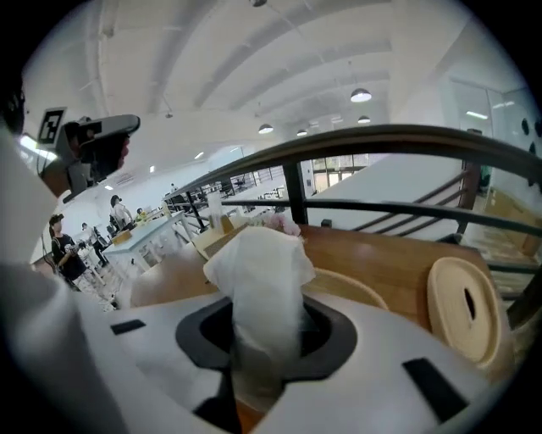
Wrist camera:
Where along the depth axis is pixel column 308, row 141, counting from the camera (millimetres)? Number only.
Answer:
339
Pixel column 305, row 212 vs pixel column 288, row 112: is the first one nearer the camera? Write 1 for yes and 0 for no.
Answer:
1
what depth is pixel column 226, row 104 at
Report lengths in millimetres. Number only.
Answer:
3248
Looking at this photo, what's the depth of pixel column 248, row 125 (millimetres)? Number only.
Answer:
4211
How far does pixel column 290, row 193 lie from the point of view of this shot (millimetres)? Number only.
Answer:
520
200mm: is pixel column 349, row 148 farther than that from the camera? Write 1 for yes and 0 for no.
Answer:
1
